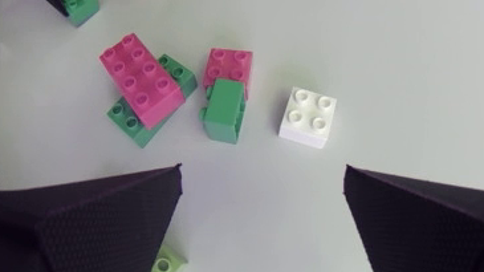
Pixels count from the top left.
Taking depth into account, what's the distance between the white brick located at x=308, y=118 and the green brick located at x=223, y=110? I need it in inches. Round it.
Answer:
Roughly 2 inches.
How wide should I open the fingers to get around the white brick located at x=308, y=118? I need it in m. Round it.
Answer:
Roughly 0.03 meters.
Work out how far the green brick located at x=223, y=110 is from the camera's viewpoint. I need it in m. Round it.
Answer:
Roughly 0.18 meters.
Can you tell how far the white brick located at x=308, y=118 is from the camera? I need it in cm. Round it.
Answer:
Roughly 19 centimeters.
